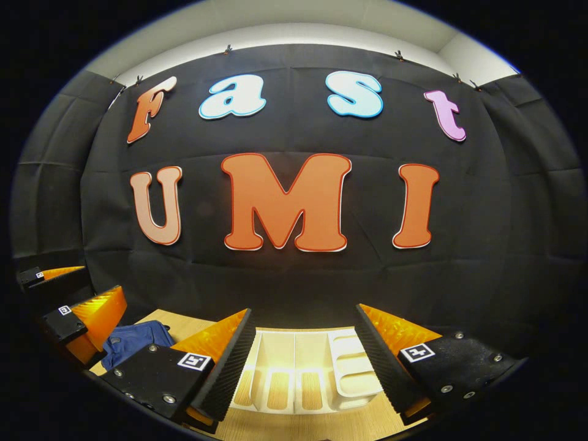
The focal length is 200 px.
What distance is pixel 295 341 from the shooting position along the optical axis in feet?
1.139

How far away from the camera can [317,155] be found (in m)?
0.474

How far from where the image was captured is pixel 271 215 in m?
0.505

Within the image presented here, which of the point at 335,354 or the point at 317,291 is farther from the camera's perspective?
the point at 317,291

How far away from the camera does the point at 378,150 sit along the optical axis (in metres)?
0.464

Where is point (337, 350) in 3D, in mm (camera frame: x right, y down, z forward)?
(90, 306, 314)

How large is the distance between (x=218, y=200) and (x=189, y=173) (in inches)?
5.58

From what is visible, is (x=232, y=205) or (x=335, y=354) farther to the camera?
(x=232, y=205)

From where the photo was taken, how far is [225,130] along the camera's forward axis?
0.481m

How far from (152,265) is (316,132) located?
0.751 meters

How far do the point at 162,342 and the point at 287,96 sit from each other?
86.7 cm

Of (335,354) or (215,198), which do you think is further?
(215,198)

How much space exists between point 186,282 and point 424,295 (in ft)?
2.754

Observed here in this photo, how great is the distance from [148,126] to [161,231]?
0.450m

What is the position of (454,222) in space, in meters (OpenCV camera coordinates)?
(0.525, 0.001, 0.479)

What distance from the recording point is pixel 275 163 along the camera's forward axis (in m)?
0.486

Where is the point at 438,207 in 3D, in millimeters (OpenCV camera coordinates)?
(441, -50, 476)

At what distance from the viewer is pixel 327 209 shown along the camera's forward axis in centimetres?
49.3

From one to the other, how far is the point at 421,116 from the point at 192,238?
2.800 ft

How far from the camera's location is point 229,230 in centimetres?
52.6

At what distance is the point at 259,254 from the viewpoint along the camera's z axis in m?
0.531
